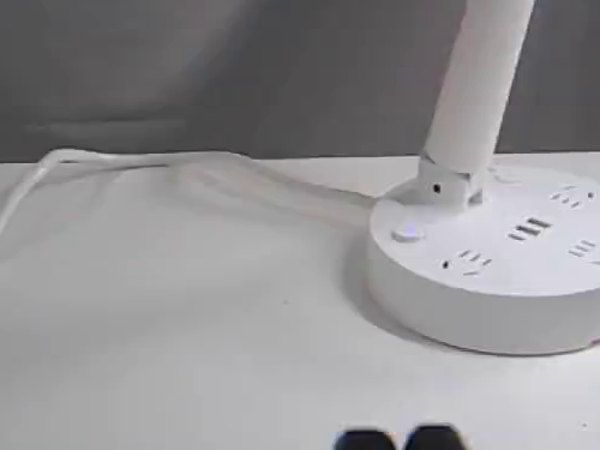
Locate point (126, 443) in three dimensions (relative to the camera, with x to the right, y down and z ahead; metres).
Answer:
(-0.070, 0.089, 0.447)

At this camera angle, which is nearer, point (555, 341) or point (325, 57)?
point (555, 341)

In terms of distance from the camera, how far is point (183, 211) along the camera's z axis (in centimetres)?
63.4

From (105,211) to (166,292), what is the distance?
104 millimetres

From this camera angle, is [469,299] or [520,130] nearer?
[469,299]

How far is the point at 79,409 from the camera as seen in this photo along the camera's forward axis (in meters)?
0.468

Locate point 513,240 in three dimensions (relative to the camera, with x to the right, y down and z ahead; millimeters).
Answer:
(105, 8, 528)

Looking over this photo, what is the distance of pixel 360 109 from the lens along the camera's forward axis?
1336 millimetres

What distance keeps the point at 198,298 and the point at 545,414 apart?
0.187m

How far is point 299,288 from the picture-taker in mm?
551

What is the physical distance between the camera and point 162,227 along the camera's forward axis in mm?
619

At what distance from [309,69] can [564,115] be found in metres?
0.319

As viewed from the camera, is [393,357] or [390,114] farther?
[390,114]

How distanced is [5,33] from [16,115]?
105 millimetres

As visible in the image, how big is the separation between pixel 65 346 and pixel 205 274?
8.7 cm

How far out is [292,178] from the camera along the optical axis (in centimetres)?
65.8

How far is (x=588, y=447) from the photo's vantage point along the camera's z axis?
0.430m

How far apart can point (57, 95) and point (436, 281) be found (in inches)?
38.24

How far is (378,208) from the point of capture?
1.846 feet

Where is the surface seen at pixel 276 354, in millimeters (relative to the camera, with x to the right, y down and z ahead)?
(-11, 60, 498)

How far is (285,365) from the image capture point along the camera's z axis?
1.613ft
